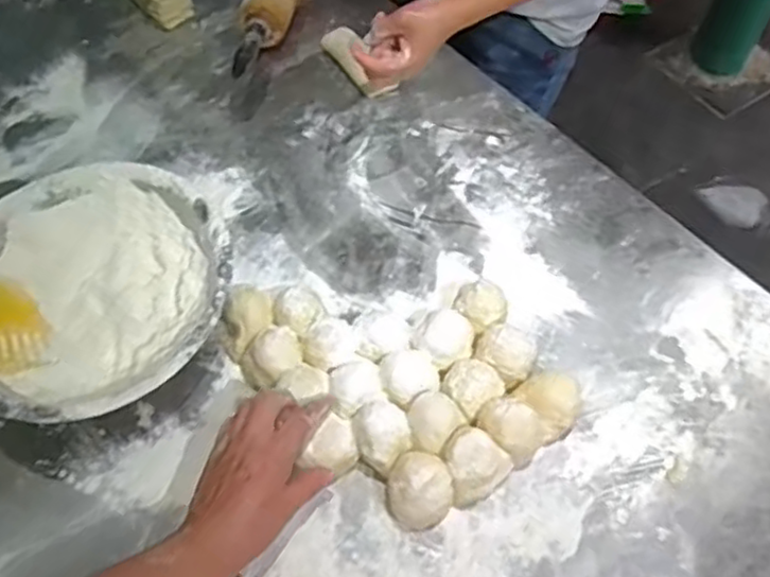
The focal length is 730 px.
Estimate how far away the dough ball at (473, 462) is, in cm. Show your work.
Endpoints: (507, 452), (454, 505)
Physical size ~ 6.5 cm
Apparent size = sqrt((507 - 454)**2 + (505 - 452)**2) = 75 px
Depth = focal length * physical size / apparent size = 730 * 6.5 / 75 = 63.3 cm
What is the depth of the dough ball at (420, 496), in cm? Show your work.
Endpoints: (419, 451), (419, 531)
Physical size ~ 6.9 cm
Apparent size = 531 - 451 = 80 px
Depth = focal length * physical size / apparent size = 730 * 6.9 / 80 = 63.0 cm
